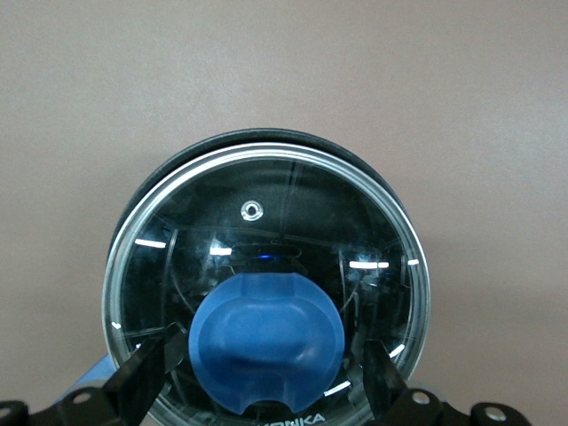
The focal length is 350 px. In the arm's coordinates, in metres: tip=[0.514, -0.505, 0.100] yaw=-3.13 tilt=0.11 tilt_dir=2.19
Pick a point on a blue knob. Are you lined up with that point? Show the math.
Blue knob: at (266, 329)
Spot straight below the gripper: (265, 346)
Offset right in the image: about 0.001 m
Offset up in the image: about 0.023 m
Image right, in the arm's axes = (cos(yaw), sin(yaw)) = (cos(-3.13), sin(-3.13)) = (-1.000, -0.012)
Image up, in the arm's axes = (-sin(yaw), cos(yaw)) = (0.012, -1.000)
Move = offset right * image right + offset up * image up = 0.001 * (-1.000, -0.012) + 0.023 * (0.012, -1.000) = (-0.001, -0.023) m
New position = tip + move = (0.514, -0.505) + (-0.001, -0.023) = (0.513, -0.528) m
Distance to move = sqrt((-0.001)^2 + (-0.023)^2) = 0.023 m
Lined up (within 0.02 m)? 0.023 >= 0.02, so no
